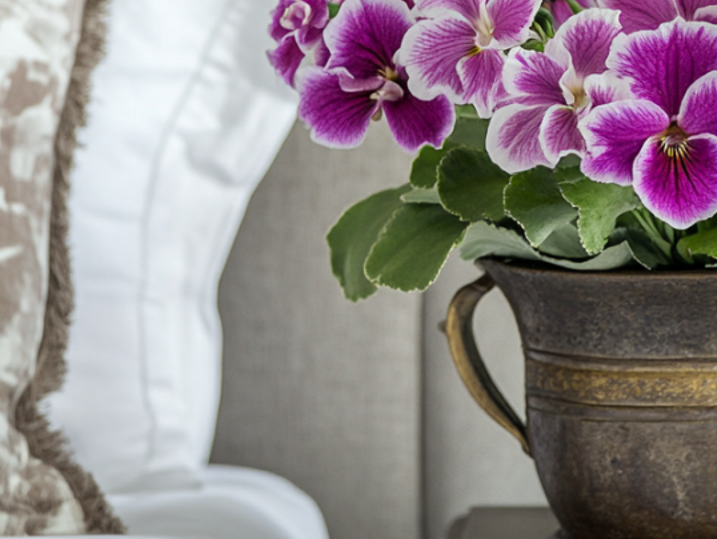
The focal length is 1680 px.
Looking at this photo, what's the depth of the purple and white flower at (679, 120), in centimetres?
75.9

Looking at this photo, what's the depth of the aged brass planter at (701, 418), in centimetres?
82.7

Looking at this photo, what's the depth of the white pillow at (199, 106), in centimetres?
111.6

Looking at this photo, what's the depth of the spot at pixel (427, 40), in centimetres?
79.9

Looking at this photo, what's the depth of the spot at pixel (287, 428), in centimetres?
120.0

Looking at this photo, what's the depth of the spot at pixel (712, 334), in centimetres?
82.7

